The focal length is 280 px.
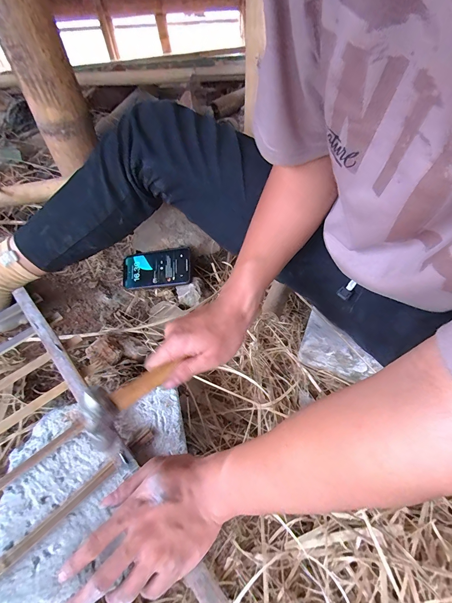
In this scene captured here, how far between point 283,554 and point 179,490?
156 mm

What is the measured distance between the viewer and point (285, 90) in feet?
0.869

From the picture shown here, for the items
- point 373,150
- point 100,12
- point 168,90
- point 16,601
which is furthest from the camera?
point 100,12

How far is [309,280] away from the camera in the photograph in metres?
0.403

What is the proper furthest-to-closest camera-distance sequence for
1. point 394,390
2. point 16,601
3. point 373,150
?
point 16,601 > point 373,150 > point 394,390

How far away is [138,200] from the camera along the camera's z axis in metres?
0.477

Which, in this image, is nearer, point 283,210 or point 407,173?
point 407,173

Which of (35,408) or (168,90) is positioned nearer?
(35,408)

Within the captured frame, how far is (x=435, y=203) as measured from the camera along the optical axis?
0.177 meters

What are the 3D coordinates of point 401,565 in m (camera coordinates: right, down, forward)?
(0.181, 0.273, 0.292)

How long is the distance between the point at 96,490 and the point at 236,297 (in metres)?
0.271

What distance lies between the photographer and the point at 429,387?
0.489ft

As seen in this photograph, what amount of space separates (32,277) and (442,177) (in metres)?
0.605

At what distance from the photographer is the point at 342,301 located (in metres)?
0.377

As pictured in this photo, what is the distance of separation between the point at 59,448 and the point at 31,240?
1.142 ft

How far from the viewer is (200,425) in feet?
1.464

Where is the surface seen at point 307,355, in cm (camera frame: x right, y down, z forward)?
(13.7, 9.1, 47.3)

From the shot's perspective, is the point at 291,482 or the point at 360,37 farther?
the point at 291,482

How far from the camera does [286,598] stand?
30.9cm

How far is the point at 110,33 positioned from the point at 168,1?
48.9cm

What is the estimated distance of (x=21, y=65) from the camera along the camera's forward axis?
0.484 meters

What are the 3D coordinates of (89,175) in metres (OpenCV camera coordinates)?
(-0.228, -0.210, 0.471)

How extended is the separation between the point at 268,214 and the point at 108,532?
0.378 meters
